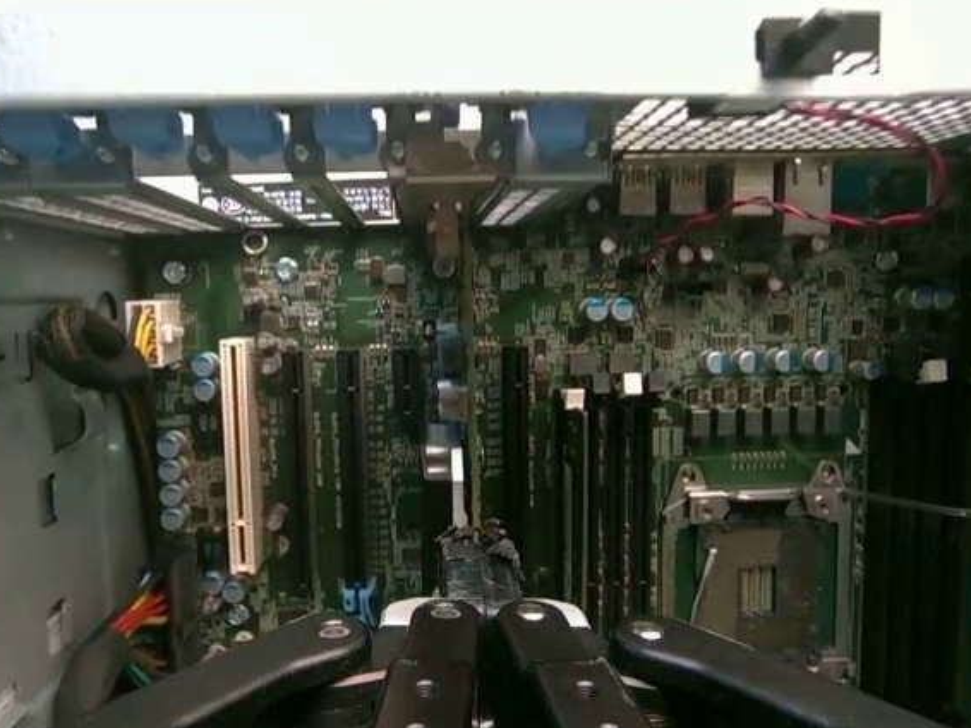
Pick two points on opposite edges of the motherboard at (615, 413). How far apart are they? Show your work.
Physical span ≈ 27.3 cm
Opposite edges: (158, 391), (867, 426)
Apparent span = √((867 - 158)² + (426 - 391)²) = 710 px
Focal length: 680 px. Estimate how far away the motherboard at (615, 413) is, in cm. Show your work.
Distance = focal length · physical span / apparent span = 680 · 27.3 / 710 = 26.1 cm
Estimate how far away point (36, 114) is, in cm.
12.6
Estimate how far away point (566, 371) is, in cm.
25.6
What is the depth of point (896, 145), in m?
0.217
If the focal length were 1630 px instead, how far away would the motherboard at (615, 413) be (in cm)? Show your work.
Distance = focal length · physical span / apparent span = 1630 · 27.3 / 710 = 62.7 cm
